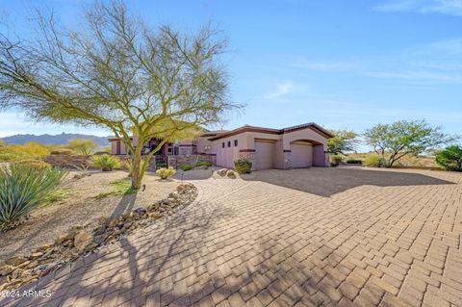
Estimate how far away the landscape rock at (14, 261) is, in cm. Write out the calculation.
Edge pixels: (6, 264), (25, 257)
Real span ~ 32.5 cm
Apparent span = sqrt((25 - 6)**2 + (264 - 257)**2) = 20 px
Focal length ~ 170 px
Distance = focal length * real span / apparent span = 170 * 32.5 / 20 = 276.2 cm
